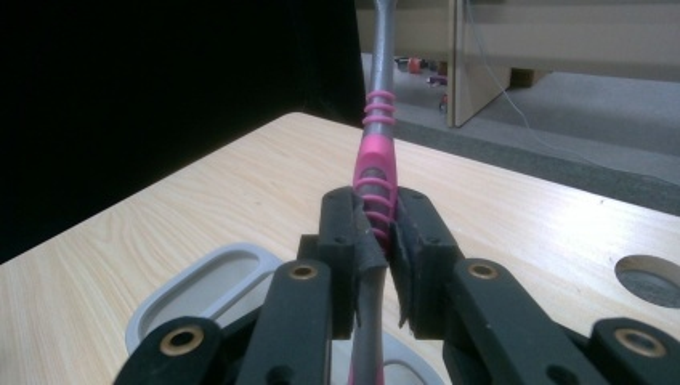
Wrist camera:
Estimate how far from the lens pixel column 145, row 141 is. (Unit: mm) 755
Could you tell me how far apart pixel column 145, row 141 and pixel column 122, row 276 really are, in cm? 48.5
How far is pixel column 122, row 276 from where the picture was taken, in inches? 14.1
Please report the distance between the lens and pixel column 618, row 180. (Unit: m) 1.269
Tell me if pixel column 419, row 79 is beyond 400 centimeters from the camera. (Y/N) N
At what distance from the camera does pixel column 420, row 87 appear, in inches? 86.1
